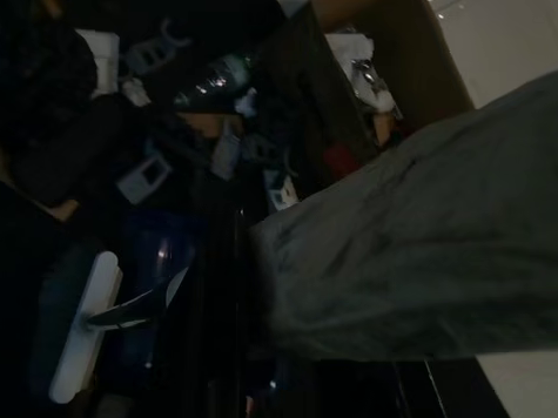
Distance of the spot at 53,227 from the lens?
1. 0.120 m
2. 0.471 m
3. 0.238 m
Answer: 2. 0.471 m
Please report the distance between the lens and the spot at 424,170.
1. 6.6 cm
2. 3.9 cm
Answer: 1. 6.6 cm
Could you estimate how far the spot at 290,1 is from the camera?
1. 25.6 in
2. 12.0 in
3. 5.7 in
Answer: 1. 25.6 in
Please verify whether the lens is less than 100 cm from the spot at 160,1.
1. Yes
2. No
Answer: 1. Yes
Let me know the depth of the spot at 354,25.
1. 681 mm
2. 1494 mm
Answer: 1. 681 mm
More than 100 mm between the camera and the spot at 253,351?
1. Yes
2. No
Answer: 2. No
